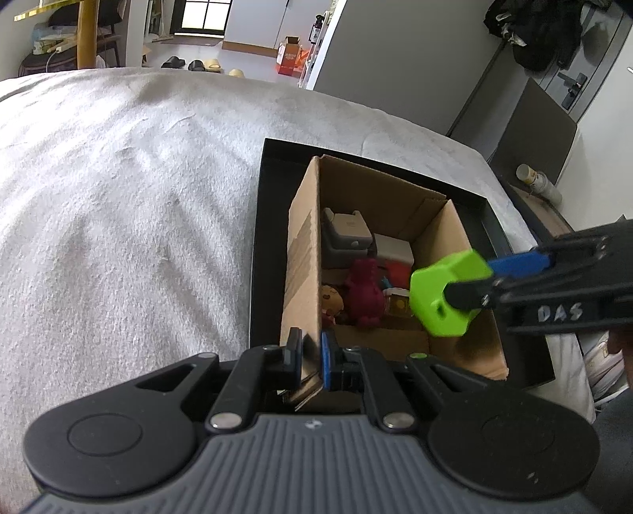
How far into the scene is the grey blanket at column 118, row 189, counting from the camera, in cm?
30.0 cm.
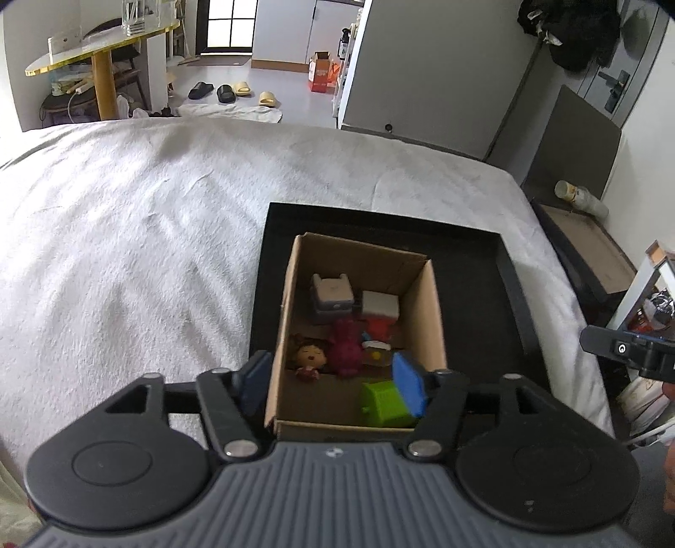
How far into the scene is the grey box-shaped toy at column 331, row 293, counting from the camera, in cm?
35.7 cm.
